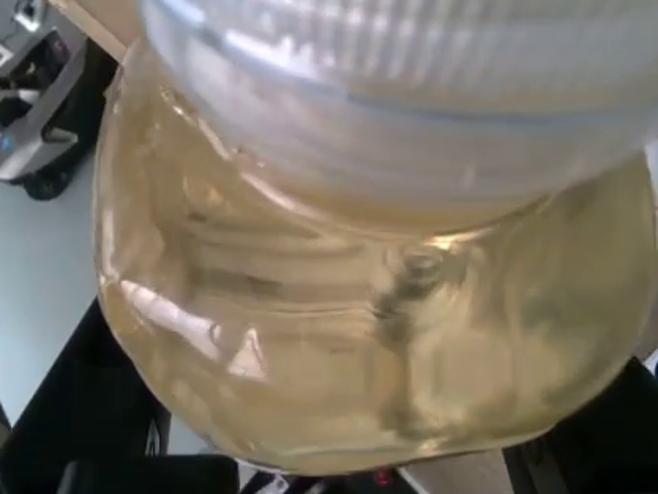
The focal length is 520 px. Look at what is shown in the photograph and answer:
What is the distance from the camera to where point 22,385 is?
4.910 ft

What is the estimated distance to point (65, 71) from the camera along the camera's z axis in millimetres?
1587

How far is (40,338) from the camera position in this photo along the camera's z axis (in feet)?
5.054

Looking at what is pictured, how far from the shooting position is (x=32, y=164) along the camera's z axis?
1594mm

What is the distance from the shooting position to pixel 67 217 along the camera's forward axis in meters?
1.701

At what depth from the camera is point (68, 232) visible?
1.669m

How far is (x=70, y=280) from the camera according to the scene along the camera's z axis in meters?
1.583

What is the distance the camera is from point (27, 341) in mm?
1559
